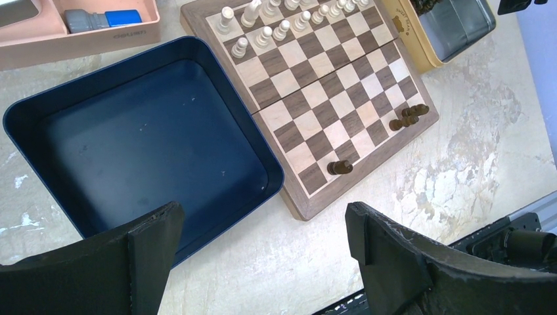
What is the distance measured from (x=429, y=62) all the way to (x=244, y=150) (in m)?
0.310

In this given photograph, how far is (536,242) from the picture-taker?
1.476ft

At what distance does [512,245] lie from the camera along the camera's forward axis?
0.479 metres

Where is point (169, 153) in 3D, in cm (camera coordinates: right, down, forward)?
(-12.5, -0.8, 31.1)

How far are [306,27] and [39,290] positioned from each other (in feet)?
1.241

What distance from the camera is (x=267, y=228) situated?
346 millimetres

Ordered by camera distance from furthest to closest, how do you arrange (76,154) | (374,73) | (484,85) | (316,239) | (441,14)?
(484,85), (441,14), (374,73), (316,239), (76,154)

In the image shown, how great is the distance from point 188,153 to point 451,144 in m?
0.434

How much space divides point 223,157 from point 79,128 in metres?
0.147

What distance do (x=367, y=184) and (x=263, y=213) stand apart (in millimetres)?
163

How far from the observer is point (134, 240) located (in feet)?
0.316

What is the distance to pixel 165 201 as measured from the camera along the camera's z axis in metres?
0.304

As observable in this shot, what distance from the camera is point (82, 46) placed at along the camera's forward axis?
0.900ft

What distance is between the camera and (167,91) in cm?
31.6

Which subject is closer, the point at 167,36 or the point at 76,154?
the point at 76,154

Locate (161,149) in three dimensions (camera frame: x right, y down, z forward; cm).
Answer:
(-13.2, -1.2, 30.8)

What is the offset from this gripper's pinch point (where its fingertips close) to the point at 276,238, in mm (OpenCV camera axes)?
(0, 72, 201)

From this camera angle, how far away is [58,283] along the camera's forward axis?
0.064 meters

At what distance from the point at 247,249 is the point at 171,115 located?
17.8cm

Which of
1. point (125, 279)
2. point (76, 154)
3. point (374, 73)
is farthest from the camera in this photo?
point (374, 73)

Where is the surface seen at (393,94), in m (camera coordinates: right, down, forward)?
(0.163, -0.097, 0.413)

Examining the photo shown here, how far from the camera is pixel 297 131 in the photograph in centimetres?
34.7

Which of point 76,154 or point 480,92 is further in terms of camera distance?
point 480,92

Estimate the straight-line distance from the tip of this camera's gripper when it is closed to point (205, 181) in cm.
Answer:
19.2

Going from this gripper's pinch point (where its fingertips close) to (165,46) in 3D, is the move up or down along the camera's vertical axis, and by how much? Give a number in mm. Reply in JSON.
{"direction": "up", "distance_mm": 136}

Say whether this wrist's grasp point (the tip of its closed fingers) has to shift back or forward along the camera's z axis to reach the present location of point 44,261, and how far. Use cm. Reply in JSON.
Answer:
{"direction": "back", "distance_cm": 7.8}

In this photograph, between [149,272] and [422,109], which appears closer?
[149,272]
